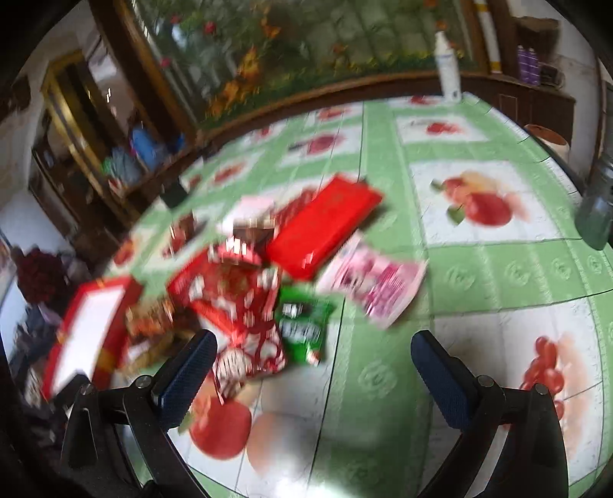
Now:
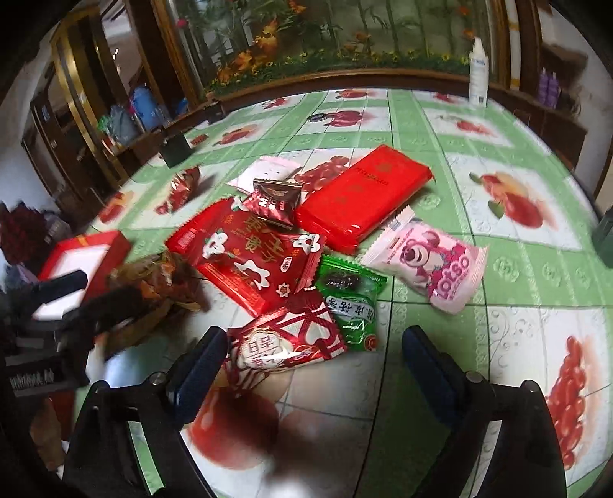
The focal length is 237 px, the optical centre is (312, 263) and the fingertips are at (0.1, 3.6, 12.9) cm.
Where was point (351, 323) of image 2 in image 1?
[297, 342]
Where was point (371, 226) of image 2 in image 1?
[324, 255]
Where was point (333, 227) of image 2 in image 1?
[291, 261]
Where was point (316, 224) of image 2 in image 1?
[280, 260]
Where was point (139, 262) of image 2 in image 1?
[148, 304]
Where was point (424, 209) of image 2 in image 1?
[379, 230]
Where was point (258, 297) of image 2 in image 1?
[232, 326]
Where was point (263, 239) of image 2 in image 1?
[231, 282]
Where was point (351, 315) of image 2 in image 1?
[297, 337]
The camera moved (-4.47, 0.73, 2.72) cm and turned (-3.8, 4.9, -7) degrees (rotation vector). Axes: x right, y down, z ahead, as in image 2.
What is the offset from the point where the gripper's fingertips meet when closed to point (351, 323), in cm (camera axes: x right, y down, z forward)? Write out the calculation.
In image 1: (297, 342)
Lens distortion: small
With the camera's turn undone = (297, 342) rotated by (3.8, -4.9, 7) degrees = (268, 322)
Shift in x = 268 - 351 = -83 px
Pixels from centre = 268 - 312 = -44 px
Depth = (focal length * move right - pixels from centre * move ahead) / shift = (237 * (-4.47) - (-44) * 2.72) / (-83) = (-1059.39 - (-119.68)) / (-83) = -939.71 / (-83) = 11.3 cm
Right of the camera = (x - centre x) * depth / focal length = (351 - 312) * 11.3 / 237 = 1.9 cm
Down from the camera = (y - centre y) * depth / focal length = (323 - 263) * 11.3 / 237 = 2.9 cm
Offset = (right, down, depth) - fingertips = (1.9, 2.9, 11.3) - (0.1, 3.6, 12.9) = (1.8, -0.7, -1.6) cm
Would closing now pinch that exact spot? maybe
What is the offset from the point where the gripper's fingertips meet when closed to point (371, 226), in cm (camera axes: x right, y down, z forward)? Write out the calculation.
In image 1: (324, 255)
Lens distortion: small
With the camera's turn undone = (324, 255) rotated by (3.8, -4.9, 7) degrees = (306, 240)
Shift in x = 306 - 371 = -65 px
Pixels from centre = 306 - 312 = -6 px
Depth = (focal length * move right - pixels from centre * move ahead) / shift = (237 * (-4.47) - (-6) * 2.72) / (-65) = (-1059.39 - (-16.32)) / (-65) = -1043.07 / (-65) = 16.0 cm
Right of the camera ≈ 4.1 cm
Down from the camera ≈ -2.6 cm
Offset = (right, down, depth) - fingertips = (4.1, -2.6, 16.0) - (0.1, 3.6, 12.9) = (4.0, -6.2, 3.1) cm
Would closing now pinch that exact spot? no
